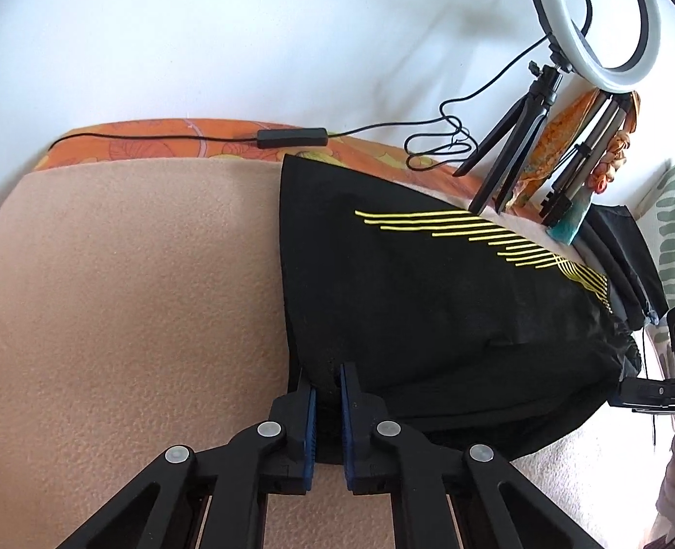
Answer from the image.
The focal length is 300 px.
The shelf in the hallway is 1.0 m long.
In terms of distance from the camera, does the peach fleece blanket at (115, 310) exceed the tripod at (543, 93)?
No.
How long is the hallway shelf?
1.0 m
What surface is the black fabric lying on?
It is lying on a soft, peach-colored fleece-like cover.
Which is the more distant of point (223, 526) and point (249, 396)? Answer in a sentence.
Between point (223, 526) and point (249, 396), the more distant from the lens is point (249, 396).
Is point (172, 316) farther from the camera than point (575, 204)?
No.
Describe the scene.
A black gripper reaches toward a piece of black fabric with yellow stripes, which lies on a soft peach-colored surface. Behind it are an orange patterned cloth, a black cable and a ring light by a white wall. Another black gripper is partly visible at the right edge.
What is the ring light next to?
The white wall
